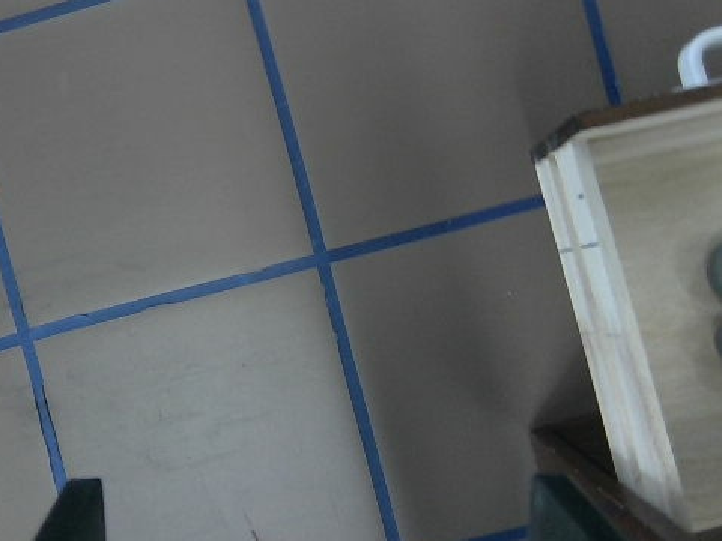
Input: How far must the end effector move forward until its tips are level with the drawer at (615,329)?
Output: around 8.3 in
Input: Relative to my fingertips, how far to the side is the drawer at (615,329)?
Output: 7.0 in right
